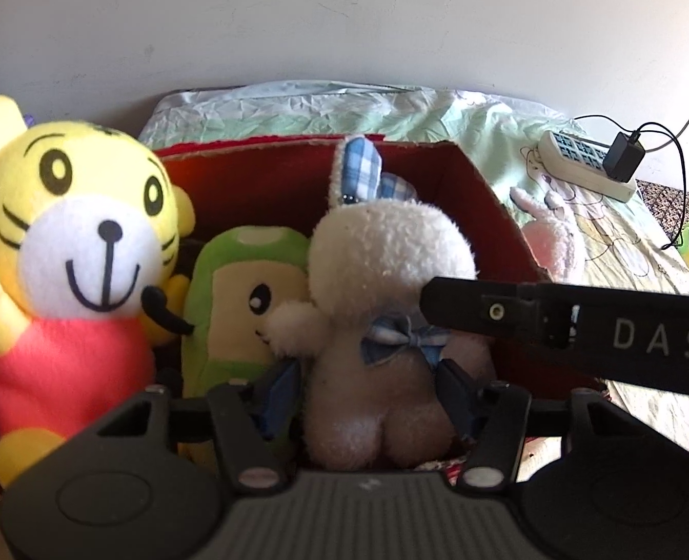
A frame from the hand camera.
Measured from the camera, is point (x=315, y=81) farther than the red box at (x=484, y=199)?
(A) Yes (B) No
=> (A)
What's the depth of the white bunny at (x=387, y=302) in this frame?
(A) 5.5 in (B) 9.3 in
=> (A)
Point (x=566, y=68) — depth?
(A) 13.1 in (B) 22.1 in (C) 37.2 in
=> (B)
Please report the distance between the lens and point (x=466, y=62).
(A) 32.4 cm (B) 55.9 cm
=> (B)
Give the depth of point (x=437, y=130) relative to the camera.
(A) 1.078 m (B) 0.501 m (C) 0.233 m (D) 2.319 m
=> (B)
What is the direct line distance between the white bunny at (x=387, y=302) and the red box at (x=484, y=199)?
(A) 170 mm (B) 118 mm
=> (B)
